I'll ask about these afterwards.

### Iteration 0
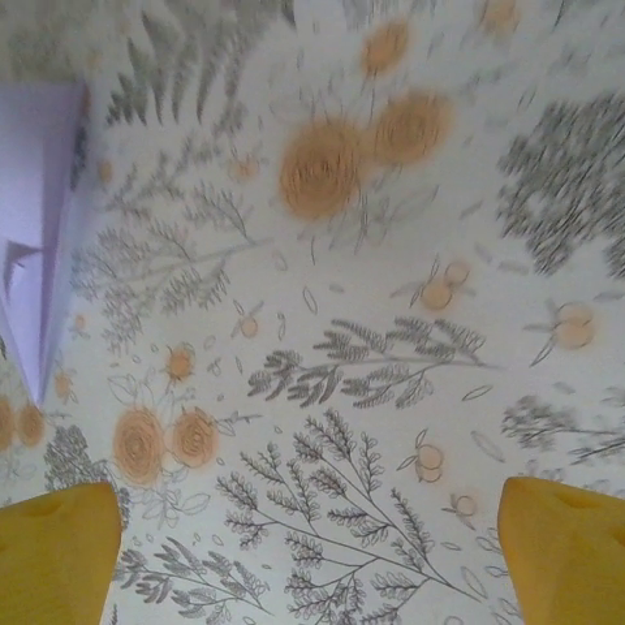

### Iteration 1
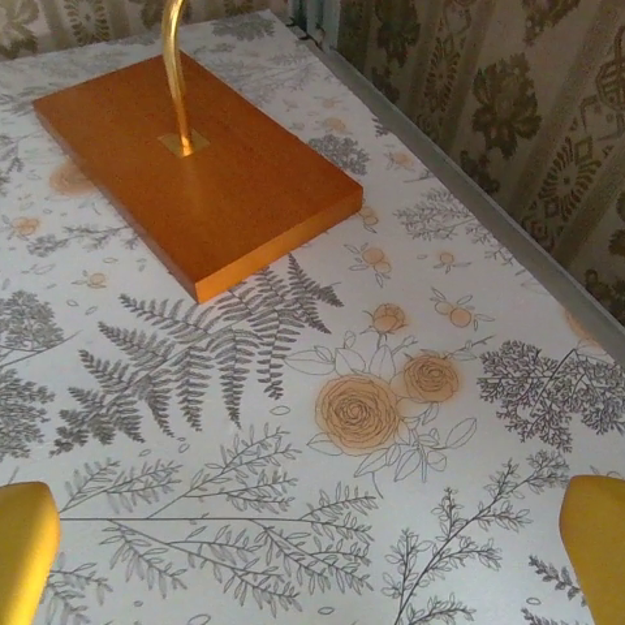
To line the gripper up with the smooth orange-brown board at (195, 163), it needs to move 66mm to the left.
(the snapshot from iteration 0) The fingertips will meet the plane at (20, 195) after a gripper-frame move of 173mm to the left, 5mm up and 242mm forward.
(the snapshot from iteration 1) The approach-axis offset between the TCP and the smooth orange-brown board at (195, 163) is 256mm.
